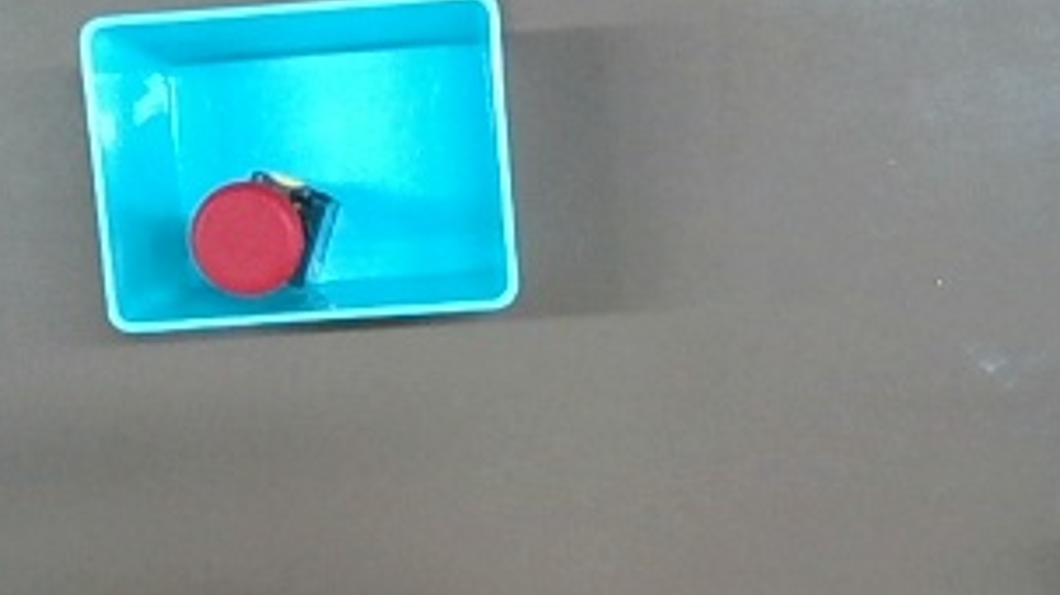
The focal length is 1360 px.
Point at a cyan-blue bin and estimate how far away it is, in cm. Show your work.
Position in the image: (369, 99)
Endpoints: (97, 179), (505, 147)
Apparent size = √((505 - 97)² + (179 - 147)²) = 409 px
Actual size ≈ 15.5 cm
Depth = focal length × actual size / apparent size = 1360 × 15.5 / 409 = 51.5 cm
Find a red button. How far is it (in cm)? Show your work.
Position in the image: (246, 232)
Endpoints: (194, 257), (303, 220)
Apparent size = √((303 - 194)² + (257 - 220)²) = 115 px
Actual size ≈ 4.0 cm
Depth = focal length × actual size / apparent size = 1360 × 4.0 / 115 = 47.3 cm
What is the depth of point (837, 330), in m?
0.540
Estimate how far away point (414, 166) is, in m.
0.539
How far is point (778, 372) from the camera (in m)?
0.542
